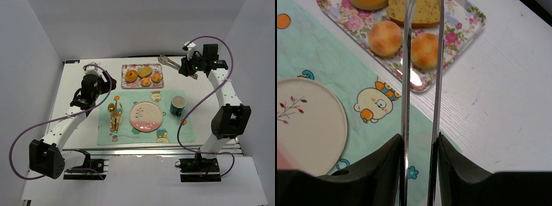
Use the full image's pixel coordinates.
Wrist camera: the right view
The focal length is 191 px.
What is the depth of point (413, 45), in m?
0.355
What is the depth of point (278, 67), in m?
0.381
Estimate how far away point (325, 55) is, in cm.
38.4
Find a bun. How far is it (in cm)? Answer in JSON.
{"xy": [423, 49], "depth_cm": 34.8}
